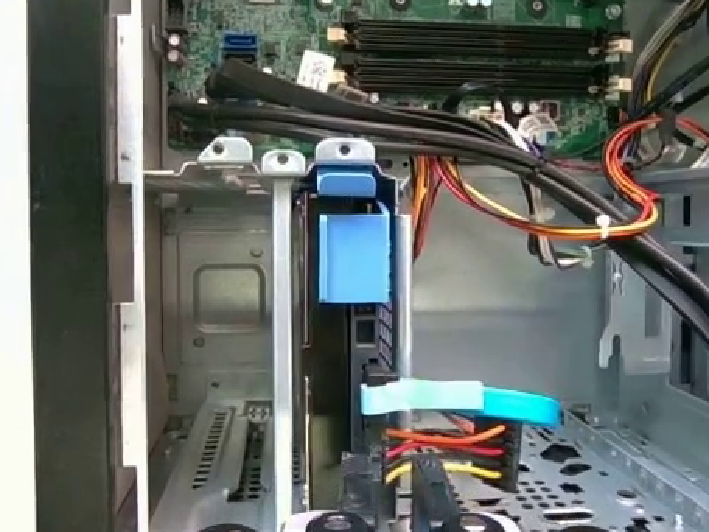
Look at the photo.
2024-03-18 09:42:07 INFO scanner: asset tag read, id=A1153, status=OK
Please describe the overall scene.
The photo shows the inside of an open desktop computer with a grey metal chassis. A green motherboard lies along the top, with thick black cables running across the scene below it. Near the centre is a blue plastic drive bracket, and connectors with coloured wires and light blue tabs are visible towards the bottom.
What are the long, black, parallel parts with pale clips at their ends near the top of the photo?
They are memory module slots.
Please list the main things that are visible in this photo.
The photo shows a green circuit board, black cables, coloured wires, a blue plastic bracket, light blue tabs and a grey metal case.
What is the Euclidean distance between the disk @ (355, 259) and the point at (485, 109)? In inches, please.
6.3 in
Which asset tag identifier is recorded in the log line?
The recorded asset tag identifier is A1153.
